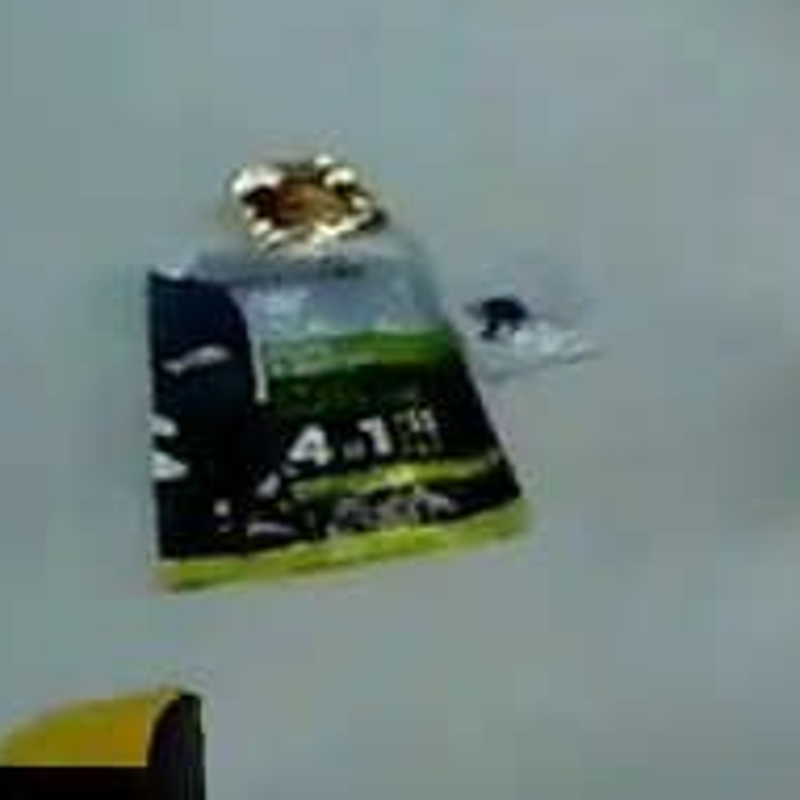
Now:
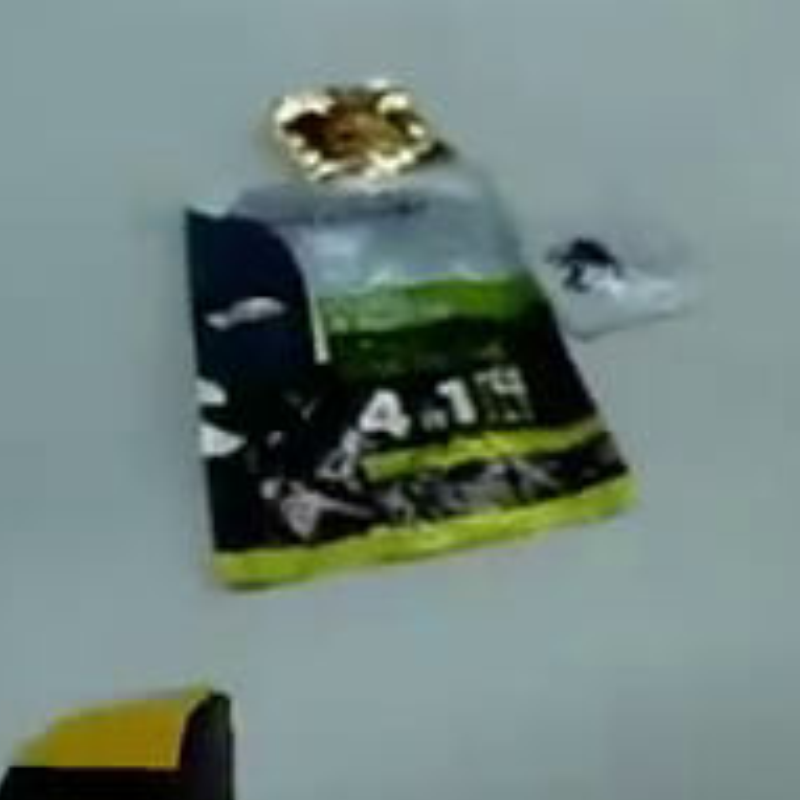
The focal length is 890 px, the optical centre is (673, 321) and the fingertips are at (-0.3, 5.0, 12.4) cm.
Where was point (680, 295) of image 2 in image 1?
[586, 343]
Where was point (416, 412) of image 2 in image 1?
[339, 444]
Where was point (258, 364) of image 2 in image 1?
[206, 403]
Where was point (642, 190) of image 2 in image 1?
[559, 250]
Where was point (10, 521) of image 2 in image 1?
out of view
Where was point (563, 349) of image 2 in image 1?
[474, 392]
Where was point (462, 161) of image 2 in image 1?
[395, 227]
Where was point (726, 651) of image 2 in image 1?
[610, 654]
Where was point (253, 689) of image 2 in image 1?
[213, 688]
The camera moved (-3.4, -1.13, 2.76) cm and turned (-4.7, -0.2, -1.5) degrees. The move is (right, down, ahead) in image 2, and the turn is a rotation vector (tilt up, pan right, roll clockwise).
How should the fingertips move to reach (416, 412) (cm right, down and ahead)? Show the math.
In image 1: (339, 444)
Lens distortion: too large to triangulate
Depth: about 24.8 cm
Right of the camera: about -7.4 cm
Down from the camera: about 2.6 cm
From the fingertips = (right, down, depth) - fingertips = (-7.4, 2.6, 24.8) - (-0.3, 5.0, 12.4) = (-7.1, -2.4, 12.4) cm
Would closing now pinch that exact spot? no
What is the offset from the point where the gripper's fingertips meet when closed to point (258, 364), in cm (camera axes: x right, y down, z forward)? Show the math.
In image 1: (206, 403)
Lens distortion: too large to triangulate
Depth: about 24.1 cm
Right of the camera: about -12.2 cm
Down from the camera: about 1.2 cm
From the fingertips = (right, down, depth) - fingertips = (-12.2, 1.2, 24.1) - (-0.3, 5.0, 12.4) = (-11.9, -3.8, 11.7) cm
Would closing now pinch that exact spot? no
